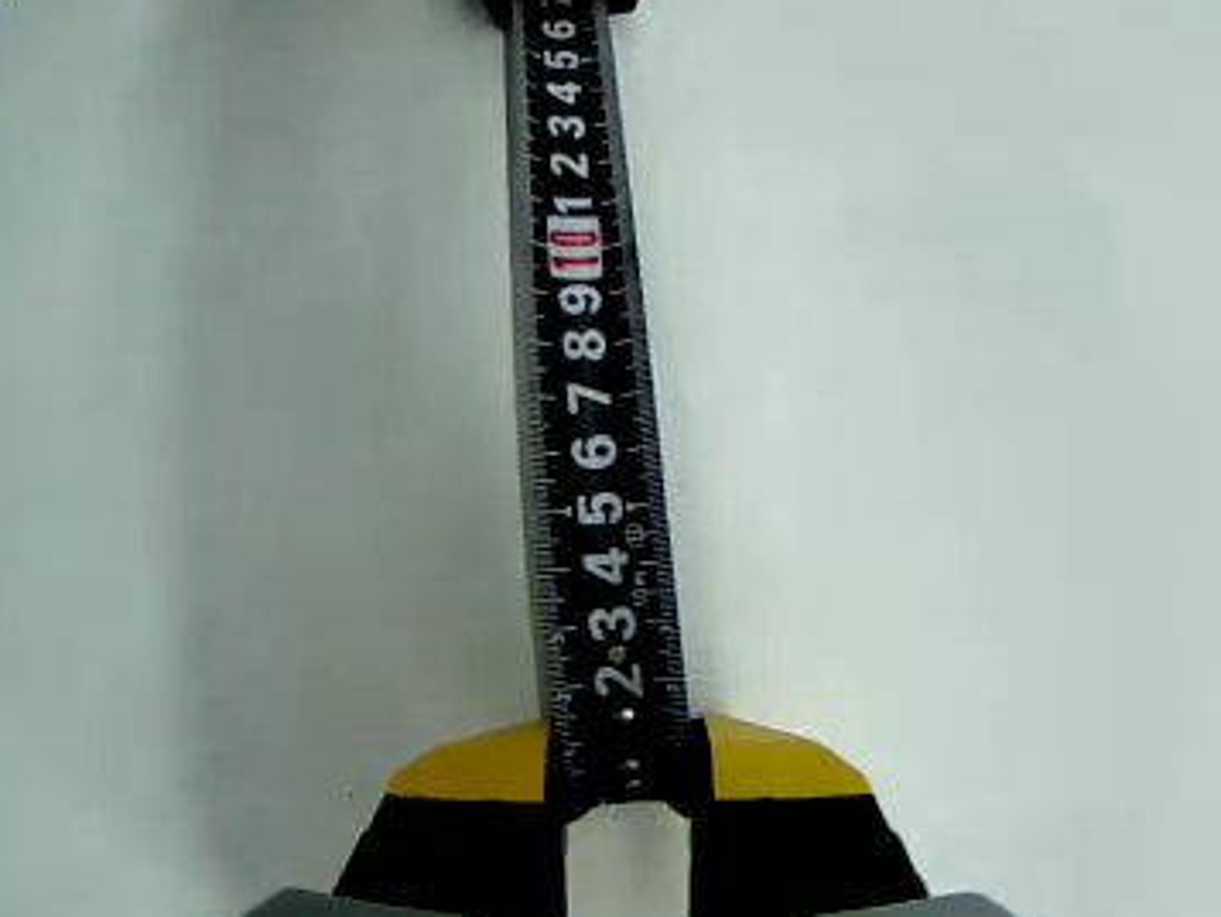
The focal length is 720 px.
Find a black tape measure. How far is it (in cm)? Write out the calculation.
Pixel: (600, 535)
Edges: (520, 407), (653, 394)
Size in the image = √((653 − 520)² + (407 − 394)²) = 134 px
True size ≈ 2.4 cm
Distance from the camera = focal length × true size ÷ size in the image = 720 × 2.4 ÷ 134 = 12.9 cm
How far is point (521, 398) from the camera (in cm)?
13.1
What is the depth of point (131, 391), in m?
0.14
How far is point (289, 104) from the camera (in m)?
0.16
